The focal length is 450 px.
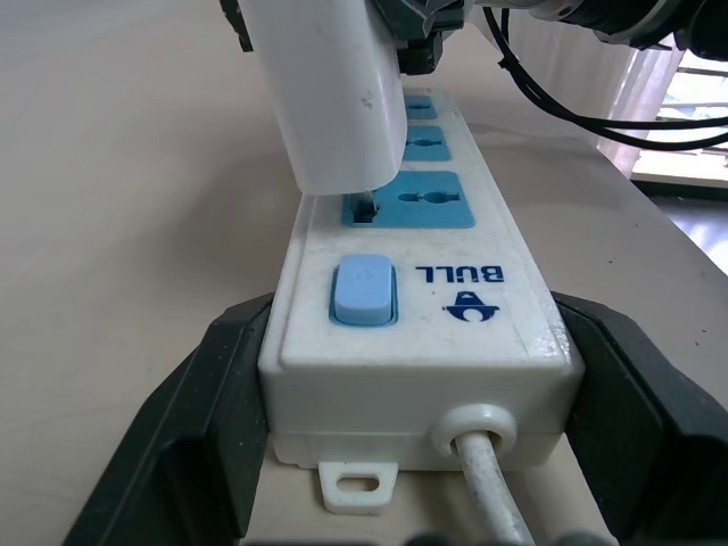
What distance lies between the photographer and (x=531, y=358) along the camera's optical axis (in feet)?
0.247

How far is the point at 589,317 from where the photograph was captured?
78 millimetres

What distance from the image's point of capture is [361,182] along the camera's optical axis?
91mm

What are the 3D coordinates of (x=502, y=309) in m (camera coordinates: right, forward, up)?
(0.026, 0.085, -0.007)

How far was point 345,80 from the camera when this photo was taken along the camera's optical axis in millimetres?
75

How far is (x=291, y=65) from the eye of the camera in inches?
2.91

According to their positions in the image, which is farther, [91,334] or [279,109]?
[91,334]

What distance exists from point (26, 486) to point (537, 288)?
10.9cm

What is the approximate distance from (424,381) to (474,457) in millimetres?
17

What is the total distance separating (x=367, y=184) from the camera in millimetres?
92

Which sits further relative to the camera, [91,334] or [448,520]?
[91,334]

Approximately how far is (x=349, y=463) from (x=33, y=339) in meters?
0.092

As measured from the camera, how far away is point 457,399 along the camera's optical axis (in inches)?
3.10

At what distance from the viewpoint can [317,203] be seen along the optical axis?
0.116m

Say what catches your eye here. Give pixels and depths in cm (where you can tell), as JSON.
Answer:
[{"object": "blue rocker switch", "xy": [365, 290], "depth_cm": 8.3}, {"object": "thin white cord", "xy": [486, 484]}]

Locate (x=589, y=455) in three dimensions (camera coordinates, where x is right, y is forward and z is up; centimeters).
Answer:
(3.8, 7.4, -3.0)

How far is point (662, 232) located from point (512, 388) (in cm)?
15.4

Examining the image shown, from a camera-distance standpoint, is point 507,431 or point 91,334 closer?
point 507,431
